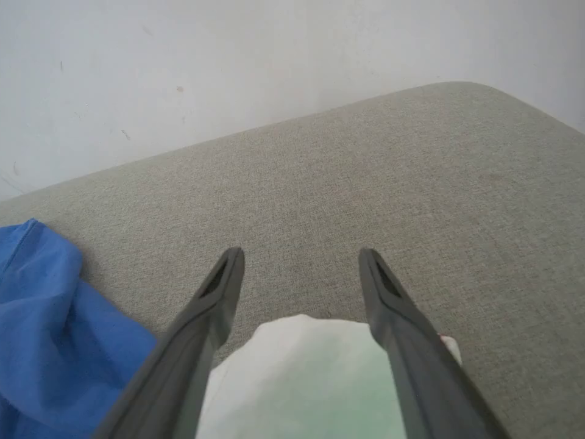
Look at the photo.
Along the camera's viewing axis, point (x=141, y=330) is 18.2 cm out.
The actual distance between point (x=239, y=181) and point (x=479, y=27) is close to 46.8 cm.
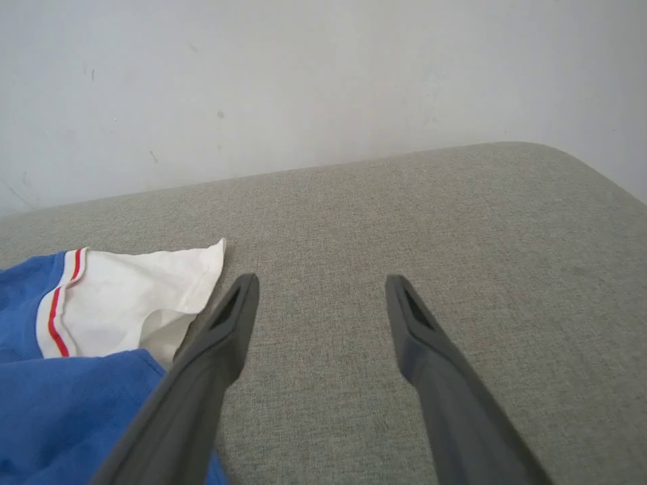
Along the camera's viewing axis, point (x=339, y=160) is 53.2 cm out.
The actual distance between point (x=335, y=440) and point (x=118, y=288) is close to 18.5 cm.
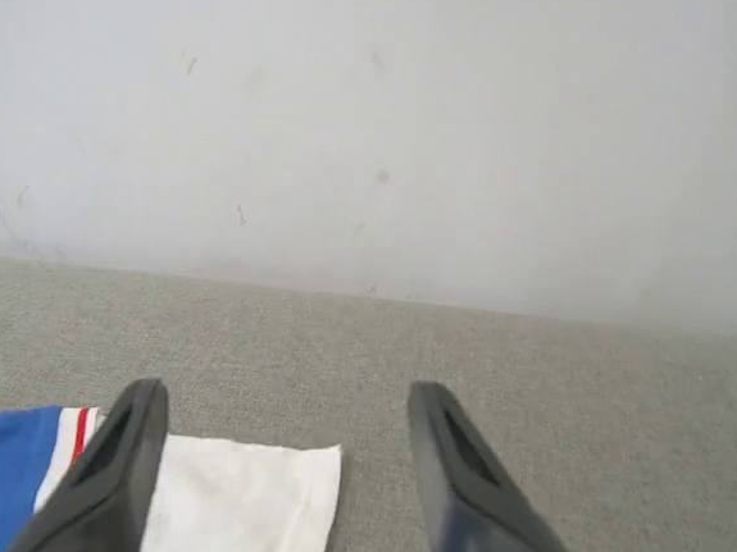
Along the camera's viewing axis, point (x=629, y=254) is 50.1 cm out.
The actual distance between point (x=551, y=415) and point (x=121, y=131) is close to 40.6 cm.
